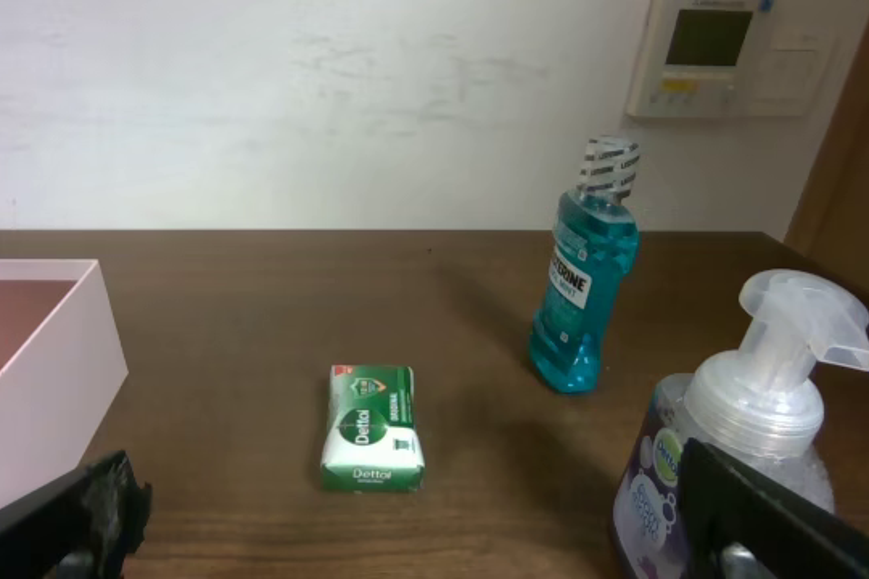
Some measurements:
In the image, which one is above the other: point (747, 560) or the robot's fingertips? In the image, the robot's fingertips are above point (747, 560).
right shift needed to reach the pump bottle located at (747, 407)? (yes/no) Yes.
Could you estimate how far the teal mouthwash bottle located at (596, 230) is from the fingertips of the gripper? That's about 10.9 in.
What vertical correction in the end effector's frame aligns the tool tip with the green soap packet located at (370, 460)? The gripper should go 5.3 in down.
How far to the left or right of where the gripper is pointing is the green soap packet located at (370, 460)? 0.4 in to the left, more or less.
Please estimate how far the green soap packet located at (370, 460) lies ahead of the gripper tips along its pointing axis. Close to 5.8 in.
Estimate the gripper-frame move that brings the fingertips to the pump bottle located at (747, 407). The gripper should go 5.3 in to the right, 1.9 in down and 3.4 in forward.
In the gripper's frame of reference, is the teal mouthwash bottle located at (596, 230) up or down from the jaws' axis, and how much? The gripper should go 1.3 in down.
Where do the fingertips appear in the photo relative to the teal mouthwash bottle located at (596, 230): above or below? In the photo, the fingertips are below the teal mouthwash bottle located at (596, 230).
